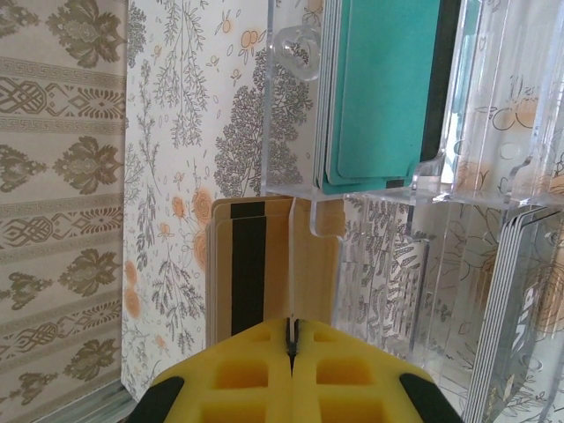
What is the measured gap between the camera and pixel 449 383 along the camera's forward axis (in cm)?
18.8

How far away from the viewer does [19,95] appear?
12.87 inches

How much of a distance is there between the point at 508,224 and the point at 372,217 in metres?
0.09

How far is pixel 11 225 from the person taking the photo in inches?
14.05

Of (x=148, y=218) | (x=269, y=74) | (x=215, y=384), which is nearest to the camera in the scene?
(x=215, y=384)

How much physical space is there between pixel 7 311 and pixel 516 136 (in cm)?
49.7

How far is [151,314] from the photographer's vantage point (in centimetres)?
39.8

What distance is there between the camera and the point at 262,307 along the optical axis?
12.5cm

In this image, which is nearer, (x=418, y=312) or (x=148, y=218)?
(x=418, y=312)

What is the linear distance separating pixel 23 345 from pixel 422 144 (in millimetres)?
496

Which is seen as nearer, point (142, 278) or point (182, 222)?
point (182, 222)

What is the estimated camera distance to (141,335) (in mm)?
423

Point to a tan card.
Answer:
(236, 264)

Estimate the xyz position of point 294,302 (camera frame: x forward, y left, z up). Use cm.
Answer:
(12.9, -0.4, -3.4)

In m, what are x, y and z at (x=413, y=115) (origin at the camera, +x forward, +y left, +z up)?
(0.117, -0.044, 0.033)

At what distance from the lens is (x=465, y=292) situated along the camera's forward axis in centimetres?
17.6

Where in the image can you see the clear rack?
(493,255)

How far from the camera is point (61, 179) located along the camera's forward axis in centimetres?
37.9

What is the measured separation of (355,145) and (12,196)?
388 mm
